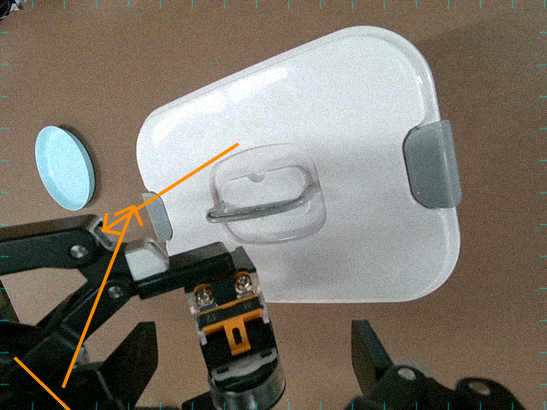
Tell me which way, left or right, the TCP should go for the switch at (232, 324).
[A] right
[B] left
B
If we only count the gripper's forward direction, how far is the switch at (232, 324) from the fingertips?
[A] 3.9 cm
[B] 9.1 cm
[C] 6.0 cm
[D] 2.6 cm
C
